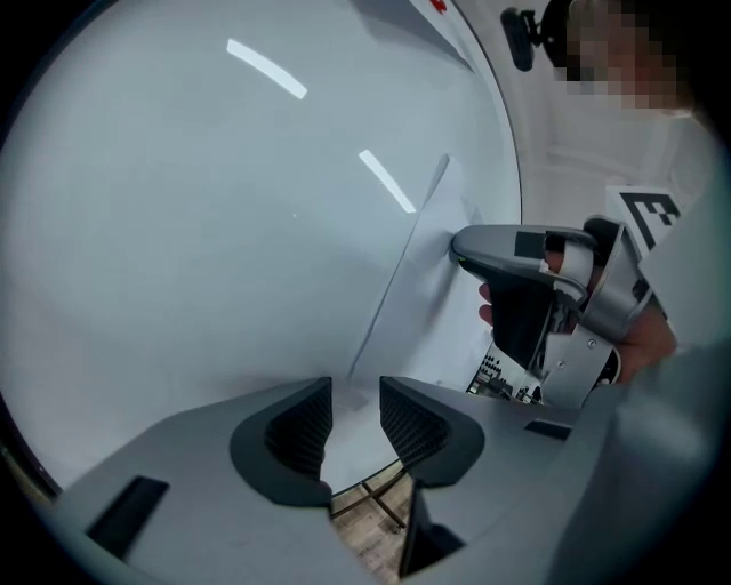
Query: How far is the surface at (396, 269) from where the picture was taken (centimeters)?
Result: Its depth is about 11.4 centimetres.
Query: Say the depth of the surface at (287, 206). I need it in centimeters.
Result: Somewhere near 6.3 centimetres.
Query: Along the viewing direction, how far away is the surface at (311, 370) (centimeters)?
Result: Approximately 9.4 centimetres.
Query: How far is the surface at (238, 319) from me, looking through this camera (centimeters)?
Result: Estimated at 6.3 centimetres.
Query: Depth ordering question: the surface at (310, 241) in front of the surface at (423, 375) relative to the camera? (yes/no)
Result: Yes.
